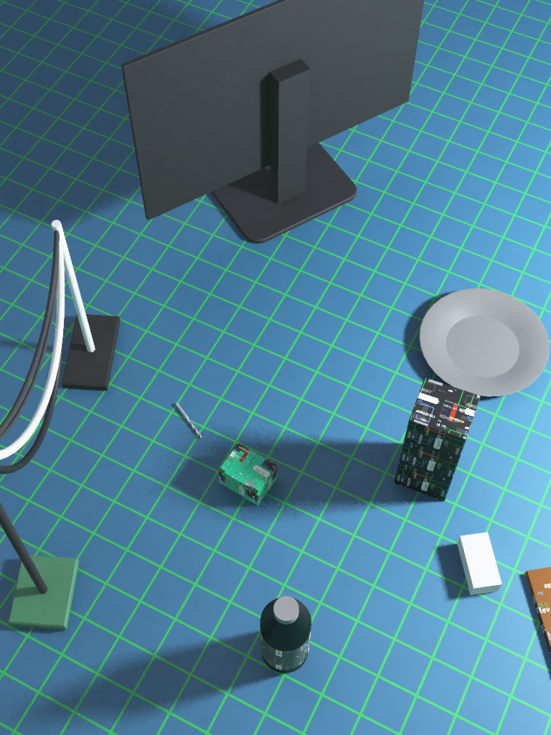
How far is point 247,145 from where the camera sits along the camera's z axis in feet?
5.289

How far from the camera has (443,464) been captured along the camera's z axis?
1.364 m

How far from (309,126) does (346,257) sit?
221mm

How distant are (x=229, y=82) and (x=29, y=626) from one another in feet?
2.671

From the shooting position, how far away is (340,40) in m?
1.546

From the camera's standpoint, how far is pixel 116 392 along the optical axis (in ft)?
5.071

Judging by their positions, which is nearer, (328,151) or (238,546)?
(238,546)

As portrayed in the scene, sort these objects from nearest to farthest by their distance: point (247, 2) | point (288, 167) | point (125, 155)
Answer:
point (288, 167)
point (125, 155)
point (247, 2)

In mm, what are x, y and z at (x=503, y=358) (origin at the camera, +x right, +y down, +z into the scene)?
(353, -14, 1575)

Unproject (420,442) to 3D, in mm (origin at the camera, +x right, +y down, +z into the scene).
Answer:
(191, 99, 1341)

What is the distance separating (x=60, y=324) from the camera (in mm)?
1361

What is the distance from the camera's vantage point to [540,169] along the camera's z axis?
1787 mm

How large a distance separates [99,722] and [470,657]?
0.487 meters

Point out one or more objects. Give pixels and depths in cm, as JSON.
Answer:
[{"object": "bottle", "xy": [285, 634], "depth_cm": 121.6}, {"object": "box", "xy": [435, 438], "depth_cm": 131.7}]

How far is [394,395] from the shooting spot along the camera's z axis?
1.544m

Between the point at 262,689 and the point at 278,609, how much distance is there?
0.573 feet

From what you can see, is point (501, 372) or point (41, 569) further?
point (501, 372)

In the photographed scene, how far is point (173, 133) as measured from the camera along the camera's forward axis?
4.918ft
